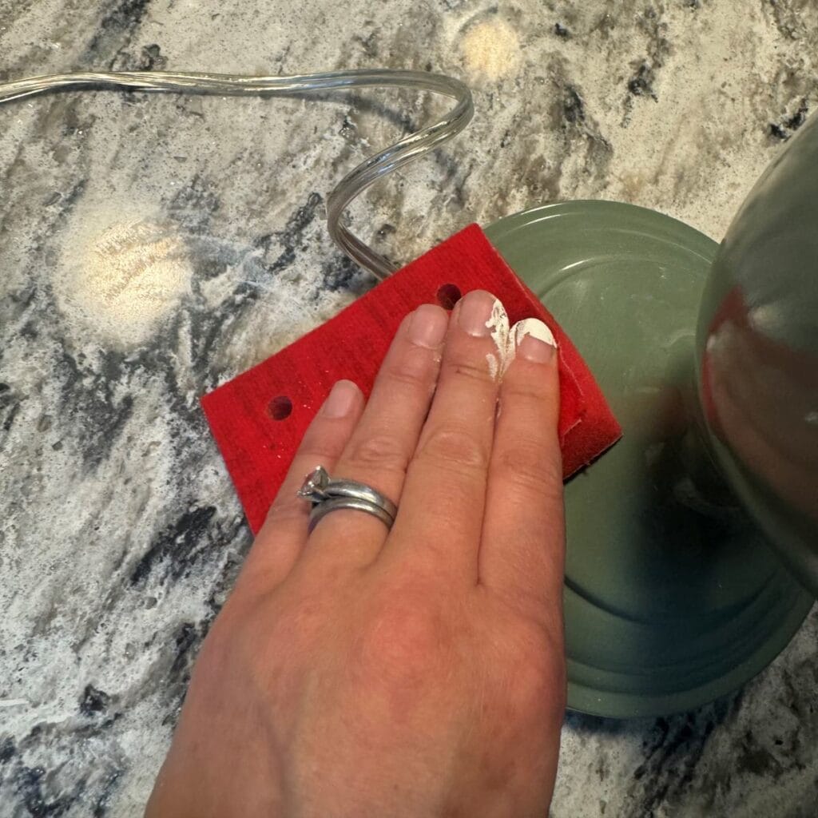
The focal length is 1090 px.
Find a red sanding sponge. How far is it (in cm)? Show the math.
Position in the image: (363, 359)
Edge pixels: (208, 418), (555, 323)
Size in the image = √((555 - 208)² + (418 - 323)²) = 360 px
True size ≈ 9.5 cm
Distance from the camera = focal length × true size / size in the image = 1090 × 9.5 / 360 = 28.8 cm
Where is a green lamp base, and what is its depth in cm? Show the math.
Position in the image: (657, 479)
Edge pixels: (597, 201), (690, 708)
Size in the image = √((690 - 597)² + (708 - 201)²) = 515 px
True size ≈ 13.4 cm
Distance from the camera = focal length × true size / size in the image = 1090 × 13.4 / 515 = 28.4 cm
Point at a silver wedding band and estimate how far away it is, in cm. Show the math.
Position in the image: (343, 498)
Edge pixels: (299, 488), (397, 510)
Size in the image = √((397 - 299)² + (510 - 488)²) = 100 px
True size ≈ 2.4 cm
Distance from the camera = focal length × true size / size in the image = 1090 × 2.4 / 100 = 26.2 cm
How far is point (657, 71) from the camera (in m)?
0.340
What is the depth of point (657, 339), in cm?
28.9
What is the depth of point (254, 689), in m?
0.236
